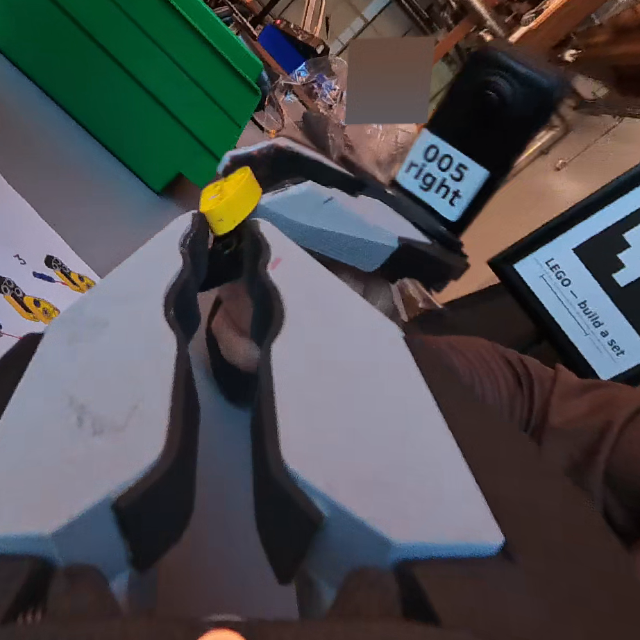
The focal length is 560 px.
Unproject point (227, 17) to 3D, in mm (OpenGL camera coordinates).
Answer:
(-756, 2364, -4104)

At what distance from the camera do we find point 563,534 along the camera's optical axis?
7.3 centimetres

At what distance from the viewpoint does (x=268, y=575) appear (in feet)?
0.725

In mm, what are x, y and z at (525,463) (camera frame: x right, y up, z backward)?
(25, -18, -80)

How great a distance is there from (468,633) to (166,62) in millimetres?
347

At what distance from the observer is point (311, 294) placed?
105 millimetres

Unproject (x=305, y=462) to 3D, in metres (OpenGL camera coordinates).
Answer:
(-0.003, -0.018, -0.075)

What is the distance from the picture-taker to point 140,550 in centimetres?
7.1

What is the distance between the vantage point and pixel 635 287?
80.5 cm

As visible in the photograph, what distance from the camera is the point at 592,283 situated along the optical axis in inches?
31.90

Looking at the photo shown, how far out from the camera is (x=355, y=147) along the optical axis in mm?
844

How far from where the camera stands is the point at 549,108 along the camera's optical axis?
252mm

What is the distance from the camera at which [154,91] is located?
336 mm
